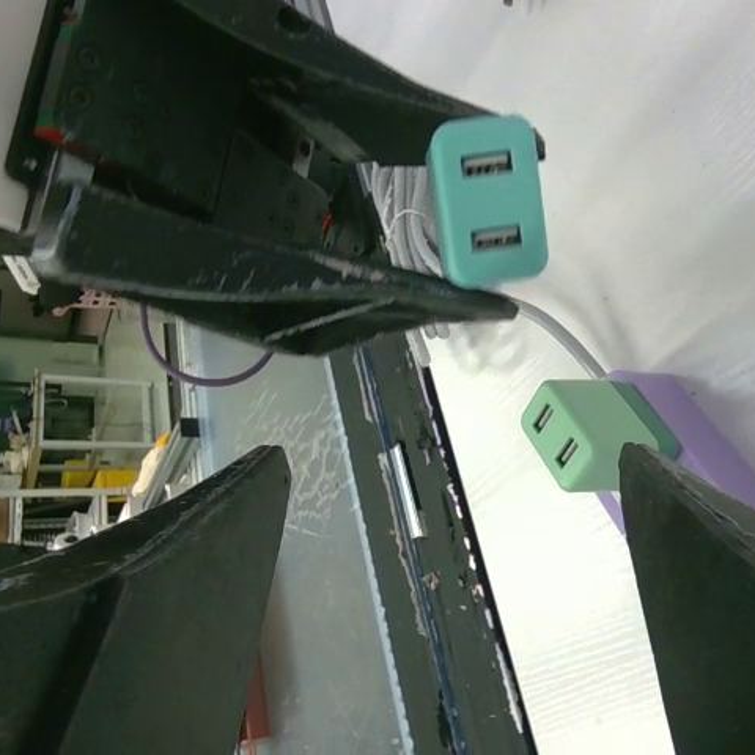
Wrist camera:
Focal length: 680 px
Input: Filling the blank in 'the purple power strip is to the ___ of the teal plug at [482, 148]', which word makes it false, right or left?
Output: left
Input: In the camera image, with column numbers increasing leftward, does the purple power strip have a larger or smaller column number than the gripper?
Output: smaller
